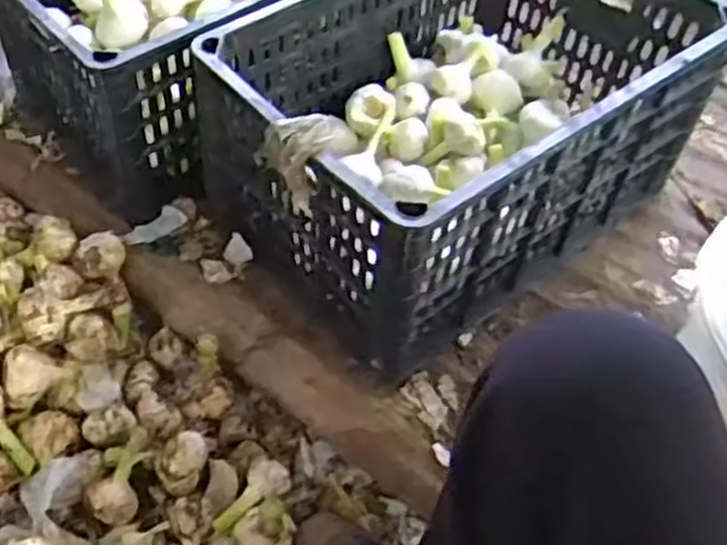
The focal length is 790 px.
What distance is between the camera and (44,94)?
930 millimetres

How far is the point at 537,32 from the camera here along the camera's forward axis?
3.338 ft

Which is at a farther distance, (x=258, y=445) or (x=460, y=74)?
(x=460, y=74)

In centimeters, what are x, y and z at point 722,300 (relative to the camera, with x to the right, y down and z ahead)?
(22.4, 1.6, 54.0)

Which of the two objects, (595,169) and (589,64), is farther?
(589,64)

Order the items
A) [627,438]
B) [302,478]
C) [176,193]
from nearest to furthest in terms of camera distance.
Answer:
[627,438], [302,478], [176,193]

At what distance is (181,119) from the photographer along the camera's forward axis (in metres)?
0.836

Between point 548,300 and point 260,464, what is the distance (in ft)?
1.199

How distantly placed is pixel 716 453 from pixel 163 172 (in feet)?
2.160

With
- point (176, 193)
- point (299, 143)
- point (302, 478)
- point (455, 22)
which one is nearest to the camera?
point (299, 143)

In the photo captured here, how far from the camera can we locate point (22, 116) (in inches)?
39.15

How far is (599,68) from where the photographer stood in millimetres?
982

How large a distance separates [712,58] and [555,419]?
57.4 cm

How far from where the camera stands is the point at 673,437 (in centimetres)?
38.3

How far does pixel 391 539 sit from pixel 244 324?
0.855ft

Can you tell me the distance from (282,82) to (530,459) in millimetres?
568

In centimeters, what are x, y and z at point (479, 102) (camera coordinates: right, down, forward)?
(13.3, -20.1, 94.7)

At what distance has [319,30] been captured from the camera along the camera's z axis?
0.838 m

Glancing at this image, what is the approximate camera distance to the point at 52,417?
763mm

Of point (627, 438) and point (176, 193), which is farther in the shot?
point (176, 193)

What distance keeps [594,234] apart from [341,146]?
1.043 feet

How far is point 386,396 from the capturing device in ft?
2.592

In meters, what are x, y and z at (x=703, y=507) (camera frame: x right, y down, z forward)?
(0.147, 0.103, 0.378)
